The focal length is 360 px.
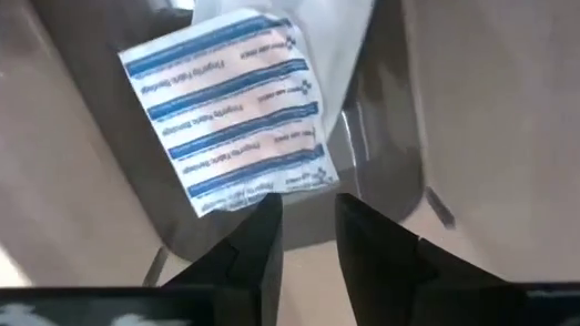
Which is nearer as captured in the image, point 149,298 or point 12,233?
point 149,298

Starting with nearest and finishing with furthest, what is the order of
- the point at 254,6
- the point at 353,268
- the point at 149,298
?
1. the point at 149,298
2. the point at 353,268
3. the point at 254,6

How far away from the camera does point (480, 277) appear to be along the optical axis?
0.208 ft

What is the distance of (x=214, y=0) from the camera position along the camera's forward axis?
0.376 ft

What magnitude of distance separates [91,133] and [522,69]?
0.168m

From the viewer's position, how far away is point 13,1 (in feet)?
0.390

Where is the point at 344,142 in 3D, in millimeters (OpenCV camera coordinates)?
(22, -8, 146)

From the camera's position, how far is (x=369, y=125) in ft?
0.469

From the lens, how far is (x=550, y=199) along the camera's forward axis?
0.163m

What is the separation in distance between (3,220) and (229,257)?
15.4cm

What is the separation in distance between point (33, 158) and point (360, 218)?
138mm

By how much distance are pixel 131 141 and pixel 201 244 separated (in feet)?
0.191

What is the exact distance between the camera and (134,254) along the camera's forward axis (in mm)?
173

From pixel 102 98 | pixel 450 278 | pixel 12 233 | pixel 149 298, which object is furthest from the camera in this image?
pixel 12 233

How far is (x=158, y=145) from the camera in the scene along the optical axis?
0.479 feet

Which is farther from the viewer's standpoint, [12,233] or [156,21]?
[12,233]

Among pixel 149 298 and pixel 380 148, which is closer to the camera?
pixel 149 298

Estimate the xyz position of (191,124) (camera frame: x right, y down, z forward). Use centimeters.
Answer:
(-3.5, -1.4, 12.7)

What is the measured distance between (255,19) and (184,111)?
0.130ft

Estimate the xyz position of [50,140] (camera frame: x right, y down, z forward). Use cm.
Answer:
(-9.8, -0.9, 14.4)

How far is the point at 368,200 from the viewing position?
16.0cm

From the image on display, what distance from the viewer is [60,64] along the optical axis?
130mm

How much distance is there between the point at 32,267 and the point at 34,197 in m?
0.044
